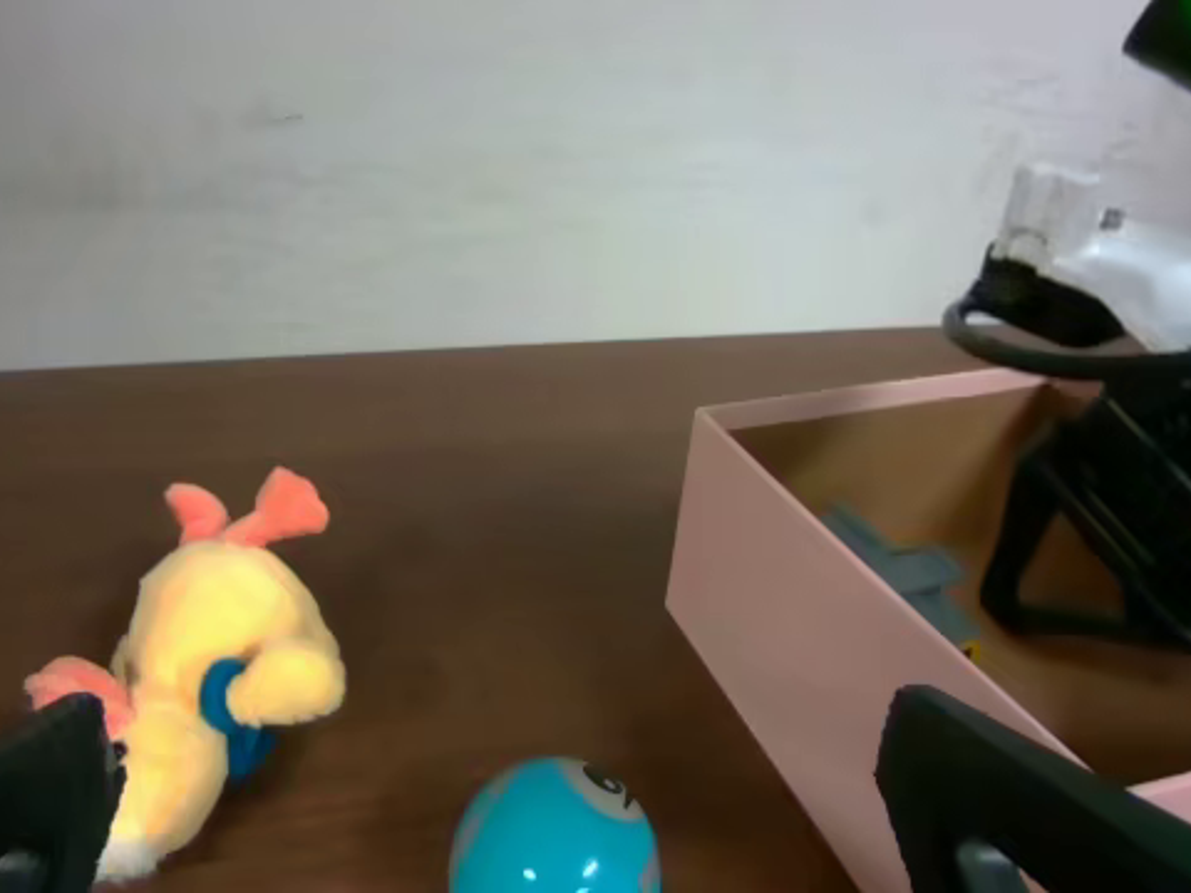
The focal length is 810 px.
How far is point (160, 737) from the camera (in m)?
0.25
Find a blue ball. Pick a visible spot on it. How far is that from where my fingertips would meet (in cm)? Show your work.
Where the fingertips would meet: at (500, 733), depth ≈ 9.5 cm
Blue ball: at (557, 832), depth ≈ 20.7 cm
Forward = object depth - fingertip depth = 20.7 - 9.5 = 11.2 cm
Right of the fingertips ≈ 1.4 cm
Down from the fingertips ≈ 6.5 cm
Total distance = √(forward² + right² + down²) = √(11.2² + 1.4² + 6.5²) = 13.0 cm
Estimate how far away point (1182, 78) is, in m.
0.18
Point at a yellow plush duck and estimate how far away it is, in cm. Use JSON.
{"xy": [224, 661], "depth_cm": 26.7}
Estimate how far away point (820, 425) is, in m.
0.34
